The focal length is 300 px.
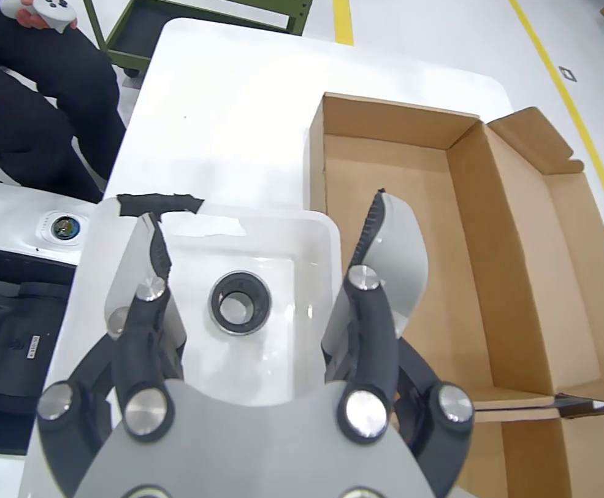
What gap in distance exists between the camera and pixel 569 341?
318 mm

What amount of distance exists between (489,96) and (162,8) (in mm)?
1166

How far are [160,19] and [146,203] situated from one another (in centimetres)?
116.1

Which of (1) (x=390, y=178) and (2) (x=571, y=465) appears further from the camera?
(1) (x=390, y=178)

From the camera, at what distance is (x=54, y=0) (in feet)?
1.26

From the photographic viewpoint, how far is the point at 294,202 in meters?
0.35

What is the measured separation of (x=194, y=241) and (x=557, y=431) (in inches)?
14.90

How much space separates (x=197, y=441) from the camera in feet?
0.18

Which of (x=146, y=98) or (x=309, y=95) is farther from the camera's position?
(x=309, y=95)

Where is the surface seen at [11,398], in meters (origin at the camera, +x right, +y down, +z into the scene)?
(-0.538, 0.284, 0.494)

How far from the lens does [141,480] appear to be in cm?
5.0

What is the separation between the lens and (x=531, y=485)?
0.953ft

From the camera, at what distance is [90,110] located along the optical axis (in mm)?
531

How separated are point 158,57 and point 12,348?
1.945 feet

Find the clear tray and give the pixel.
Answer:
(309, 241)

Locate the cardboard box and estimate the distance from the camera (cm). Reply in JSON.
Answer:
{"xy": [500, 241], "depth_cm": 34.1}

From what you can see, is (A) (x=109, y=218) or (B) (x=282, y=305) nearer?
(A) (x=109, y=218)

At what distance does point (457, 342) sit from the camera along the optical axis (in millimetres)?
342

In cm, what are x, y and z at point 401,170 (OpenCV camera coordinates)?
(13.3, -10.5, 39.6)
